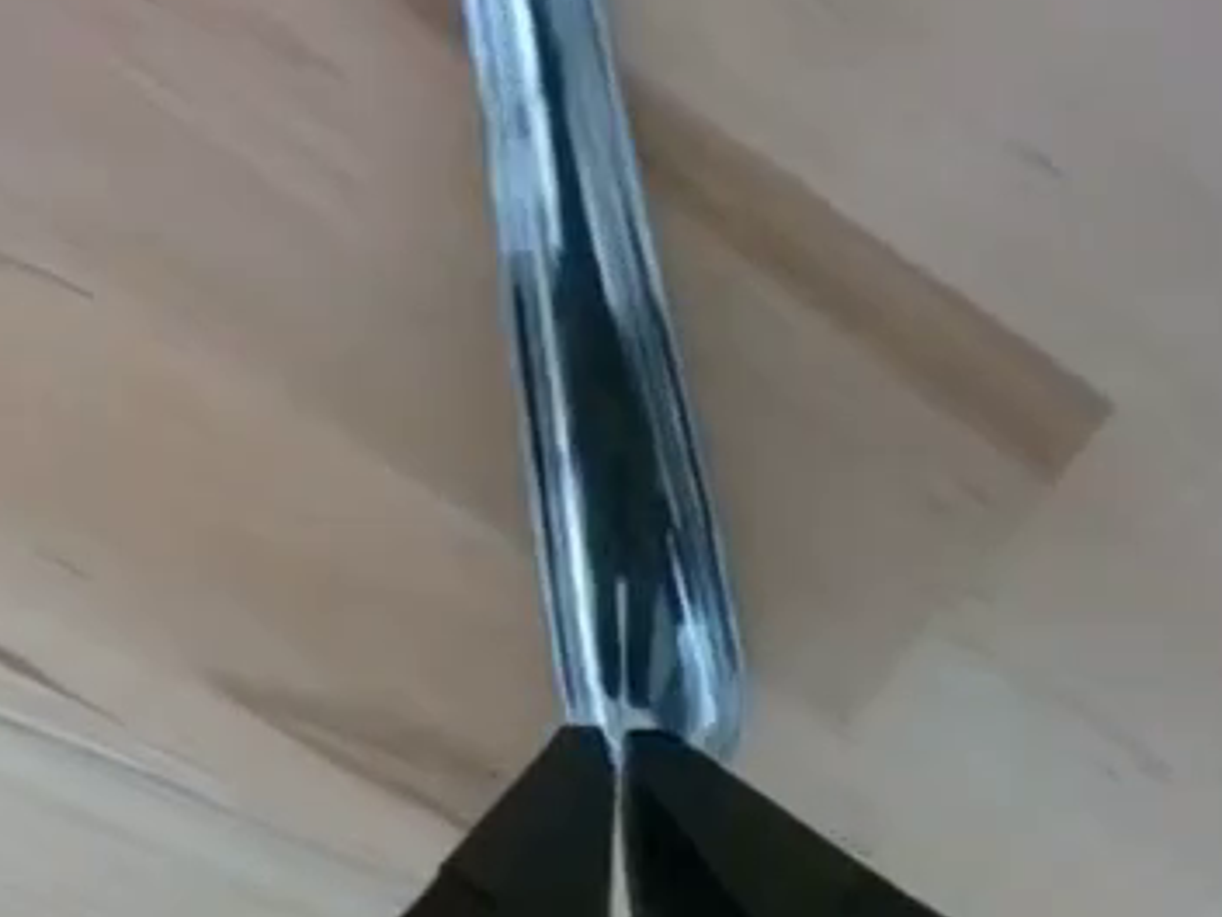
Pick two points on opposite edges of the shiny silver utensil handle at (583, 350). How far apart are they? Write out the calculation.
Physical span ≈ 1.6 cm
Edge pixels: (514, 361), (672, 338)
Span in the image = √((672 - 514)² + (361 - 338)²) = 160 px
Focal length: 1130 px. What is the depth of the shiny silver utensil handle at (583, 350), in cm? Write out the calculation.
Depth = focal length · physical span / span in the image = 1130 · 1.6 / 160 = 11.3 cm
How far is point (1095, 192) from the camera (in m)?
0.104
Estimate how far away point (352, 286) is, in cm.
11.1
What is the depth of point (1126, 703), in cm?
12.6
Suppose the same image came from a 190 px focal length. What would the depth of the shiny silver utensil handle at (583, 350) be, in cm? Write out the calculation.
Depth = focal length · physical span / span in the image = 190 · 1.6 / 160 = 1.9 cm
